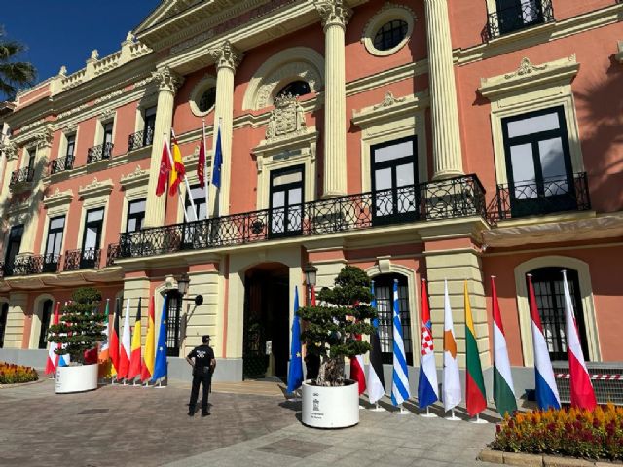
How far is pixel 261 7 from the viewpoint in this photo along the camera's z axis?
1623 cm

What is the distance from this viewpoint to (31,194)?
22.9 meters

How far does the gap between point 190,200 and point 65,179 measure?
1049 cm

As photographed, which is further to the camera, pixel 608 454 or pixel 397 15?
pixel 397 15

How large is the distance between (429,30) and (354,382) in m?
10.2

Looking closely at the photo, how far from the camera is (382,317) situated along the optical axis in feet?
38.2

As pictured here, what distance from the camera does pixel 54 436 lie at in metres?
7.28

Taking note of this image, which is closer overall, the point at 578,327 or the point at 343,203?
the point at 578,327

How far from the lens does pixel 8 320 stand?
21375mm

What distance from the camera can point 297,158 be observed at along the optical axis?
15.0m

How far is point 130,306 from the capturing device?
15.8m

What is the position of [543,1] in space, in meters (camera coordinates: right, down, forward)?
(6.51, -6.51, 11.87)

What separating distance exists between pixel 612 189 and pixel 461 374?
575 centimetres

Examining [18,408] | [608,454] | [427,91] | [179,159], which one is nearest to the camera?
[608,454]

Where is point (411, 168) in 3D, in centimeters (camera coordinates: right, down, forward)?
(302, -196, 1280)

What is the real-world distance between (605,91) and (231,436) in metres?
11.8

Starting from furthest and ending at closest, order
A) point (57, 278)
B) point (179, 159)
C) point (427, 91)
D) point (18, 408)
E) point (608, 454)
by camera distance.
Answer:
point (57, 278), point (179, 159), point (427, 91), point (18, 408), point (608, 454)

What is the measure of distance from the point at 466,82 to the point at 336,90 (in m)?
3.98

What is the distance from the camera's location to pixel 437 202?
10.9 metres

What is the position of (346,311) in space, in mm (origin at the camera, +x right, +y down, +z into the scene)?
(706, 1601, 8641)

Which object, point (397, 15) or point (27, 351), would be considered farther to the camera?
point (27, 351)

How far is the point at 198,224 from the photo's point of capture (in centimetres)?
1505

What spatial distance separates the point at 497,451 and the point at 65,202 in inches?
863
